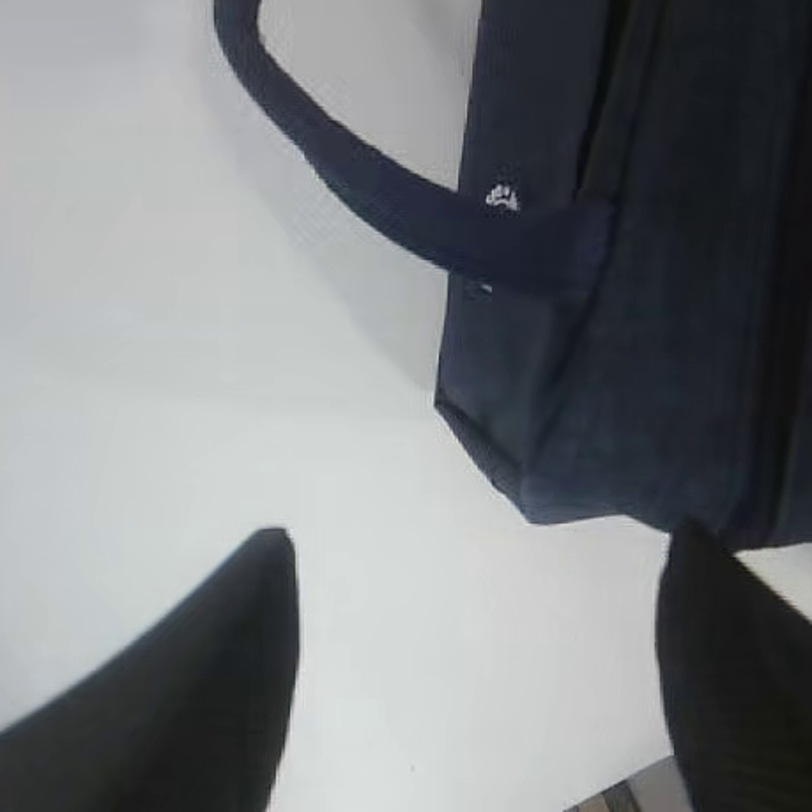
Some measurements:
**Question:** How much more forward travel do the fingers need to be level with the bag at column 729, row 264? (Unit: centimetres) Leave out the unit.
**Answer:** 7.5

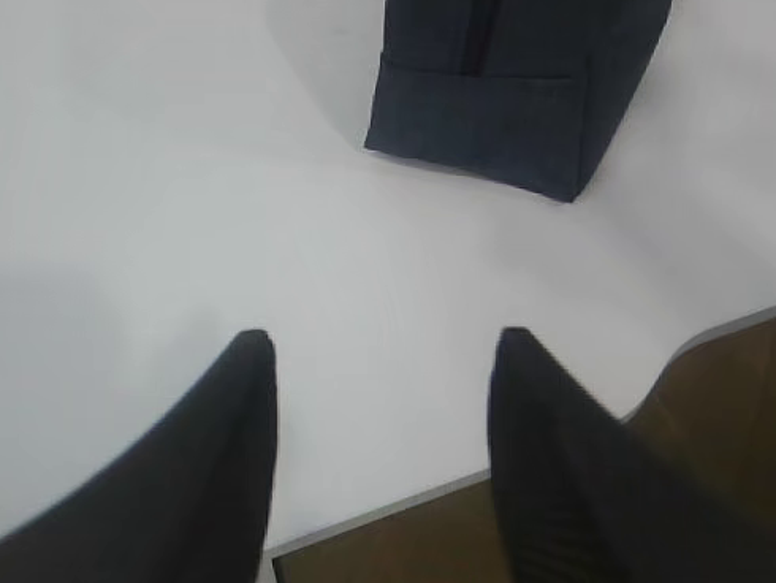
**Question:** How much more forward travel do the fingers need to be level with the lunch bag at column 510, row 29? (Unit: centimetres) Leave out the unit.
**Answer:** 26.3

